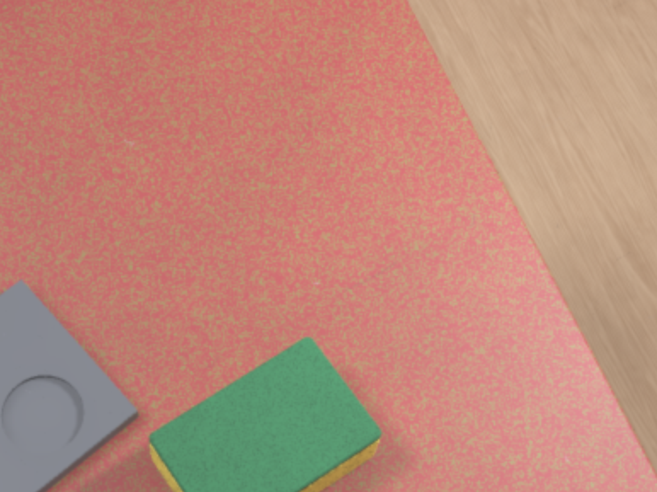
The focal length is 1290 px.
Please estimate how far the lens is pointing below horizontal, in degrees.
63
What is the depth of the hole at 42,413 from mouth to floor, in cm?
0.3
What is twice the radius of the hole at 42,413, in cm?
4.5
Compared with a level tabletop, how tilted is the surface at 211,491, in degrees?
0
